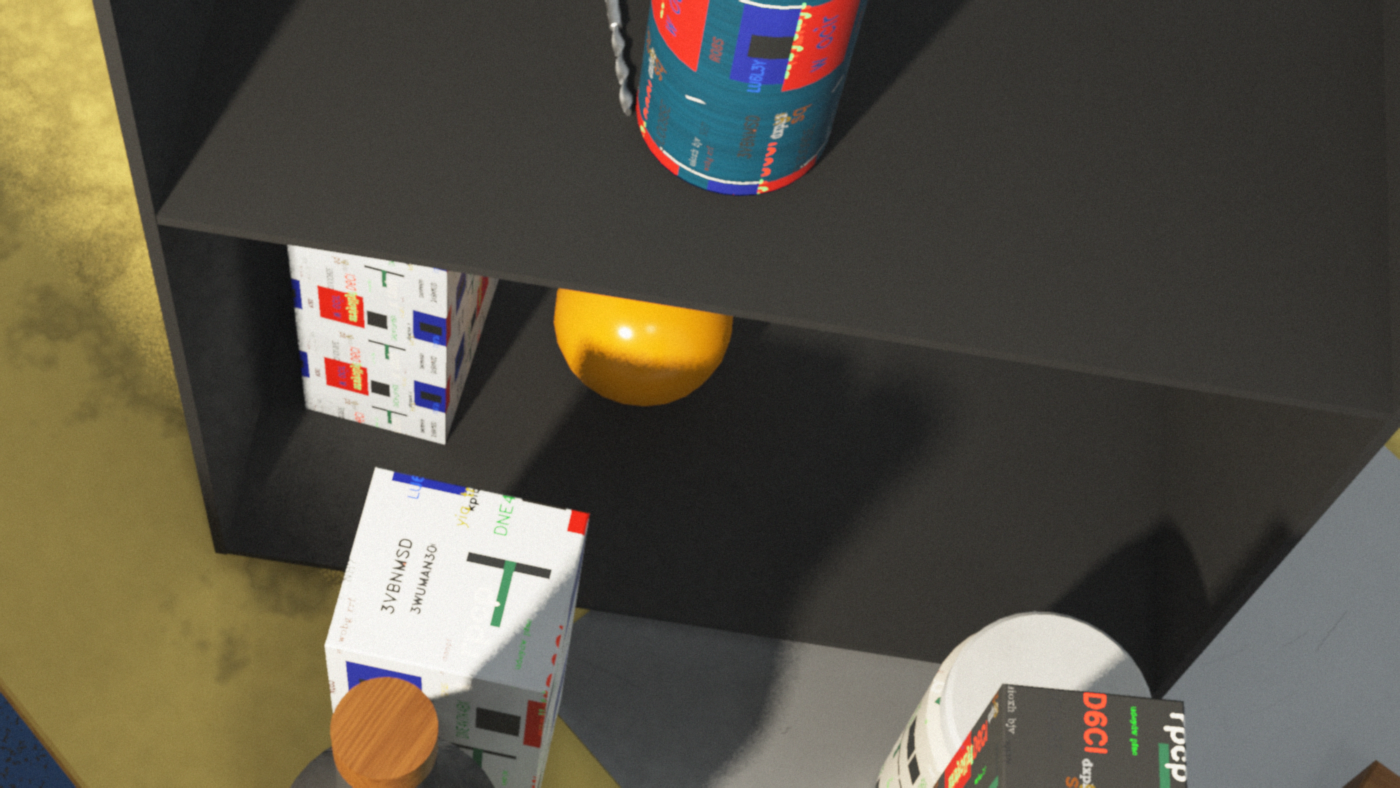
Could you check if the box near <464, 613> is closer to the camera than 100 cm? Write 1 for yes and 0 for no.

1

How much is the distance from the surface at <1336, 735> to the box near <464, 613>? (in centimeters)

43.1 cm

Could you check which is nearer to the camera, the surface at <751, 252> or the surface at <1012, 533>?

I'd say the surface at <751, 252>.

